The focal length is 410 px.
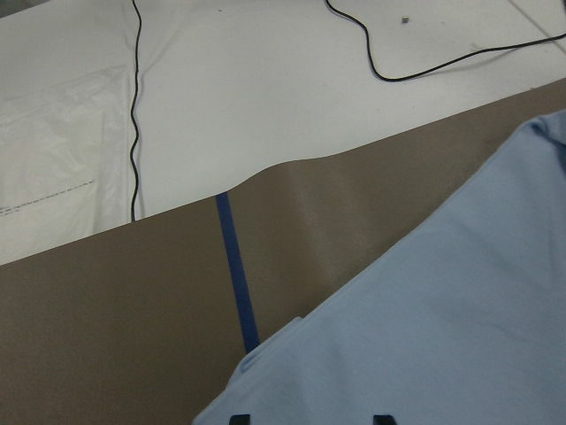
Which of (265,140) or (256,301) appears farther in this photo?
(265,140)

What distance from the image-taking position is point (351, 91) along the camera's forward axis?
20.14 inches

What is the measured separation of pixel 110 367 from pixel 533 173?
31.3 cm

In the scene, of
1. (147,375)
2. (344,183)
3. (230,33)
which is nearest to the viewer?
(147,375)

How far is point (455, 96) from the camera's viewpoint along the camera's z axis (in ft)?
1.56

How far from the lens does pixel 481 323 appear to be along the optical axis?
0.789 feet

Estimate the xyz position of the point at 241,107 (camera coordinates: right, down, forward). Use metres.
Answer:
(-0.054, -0.139, 0.532)

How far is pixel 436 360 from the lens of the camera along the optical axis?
0.770ft

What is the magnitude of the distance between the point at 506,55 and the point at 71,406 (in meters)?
0.56

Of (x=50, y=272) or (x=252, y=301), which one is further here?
(x=50, y=272)

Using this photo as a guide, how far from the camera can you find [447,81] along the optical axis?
19.35 inches

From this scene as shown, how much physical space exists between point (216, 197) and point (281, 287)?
9.5 centimetres

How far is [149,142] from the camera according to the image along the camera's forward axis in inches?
20.82

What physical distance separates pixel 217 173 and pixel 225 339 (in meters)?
0.25

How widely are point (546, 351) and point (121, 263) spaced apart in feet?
0.93

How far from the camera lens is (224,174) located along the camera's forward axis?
1.571ft

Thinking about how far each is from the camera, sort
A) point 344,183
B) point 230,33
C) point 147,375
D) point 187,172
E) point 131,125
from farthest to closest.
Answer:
point 230,33, point 131,125, point 187,172, point 344,183, point 147,375

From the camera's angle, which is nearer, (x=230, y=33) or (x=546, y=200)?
(x=546, y=200)

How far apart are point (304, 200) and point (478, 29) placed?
1.285ft

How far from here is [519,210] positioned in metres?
0.27

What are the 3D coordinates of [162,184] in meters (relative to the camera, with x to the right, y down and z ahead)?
(-0.143, -0.036, 0.487)

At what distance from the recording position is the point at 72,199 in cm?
50.1

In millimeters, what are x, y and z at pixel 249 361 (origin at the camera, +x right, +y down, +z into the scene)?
(-20, 88, 246)
